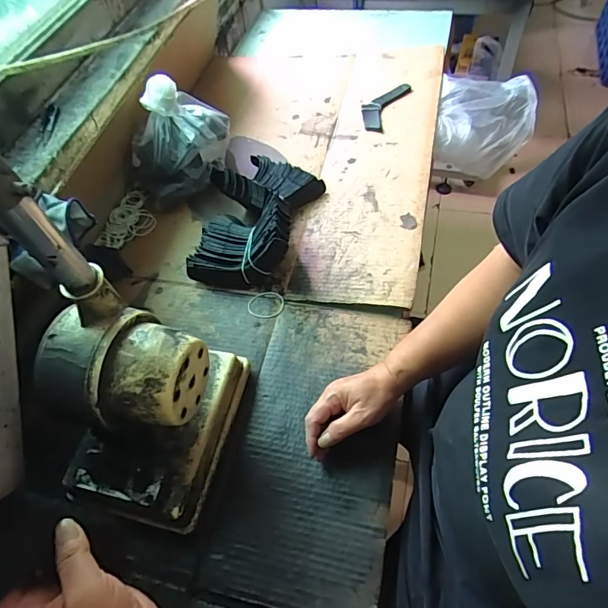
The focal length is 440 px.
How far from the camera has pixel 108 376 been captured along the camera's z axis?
1.376 ft

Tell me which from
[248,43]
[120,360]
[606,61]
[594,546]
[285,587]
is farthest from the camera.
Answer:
[606,61]

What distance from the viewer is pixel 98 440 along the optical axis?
510mm

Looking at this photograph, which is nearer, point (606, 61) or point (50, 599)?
point (50, 599)

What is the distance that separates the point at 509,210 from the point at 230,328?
1.331 ft

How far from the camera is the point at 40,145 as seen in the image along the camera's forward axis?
702mm

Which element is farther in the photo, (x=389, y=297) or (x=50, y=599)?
(x=389, y=297)

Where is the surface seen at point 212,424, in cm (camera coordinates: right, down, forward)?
(-11.0, 14.5, 53.0)

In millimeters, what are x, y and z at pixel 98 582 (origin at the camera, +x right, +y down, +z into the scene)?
(-135, 183, 291)

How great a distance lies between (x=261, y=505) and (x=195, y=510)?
76mm

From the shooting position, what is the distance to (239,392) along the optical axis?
0.587m

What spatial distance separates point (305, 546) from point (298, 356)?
23.7cm

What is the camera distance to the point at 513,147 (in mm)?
903

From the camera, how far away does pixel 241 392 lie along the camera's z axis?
58.8 centimetres

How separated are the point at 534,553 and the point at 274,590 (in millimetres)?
318

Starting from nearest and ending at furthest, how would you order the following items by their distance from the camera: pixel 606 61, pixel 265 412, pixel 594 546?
pixel 594 546 → pixel 265 412 → pixel 606 61

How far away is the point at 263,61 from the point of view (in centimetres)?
105.9

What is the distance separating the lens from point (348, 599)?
457 mm

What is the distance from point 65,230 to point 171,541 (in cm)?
39.1

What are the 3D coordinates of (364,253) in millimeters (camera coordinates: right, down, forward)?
(94, -79, 694)

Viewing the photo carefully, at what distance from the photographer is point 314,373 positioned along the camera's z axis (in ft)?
1.997

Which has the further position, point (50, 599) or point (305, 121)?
point (305, 121)

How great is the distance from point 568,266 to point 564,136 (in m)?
1.927
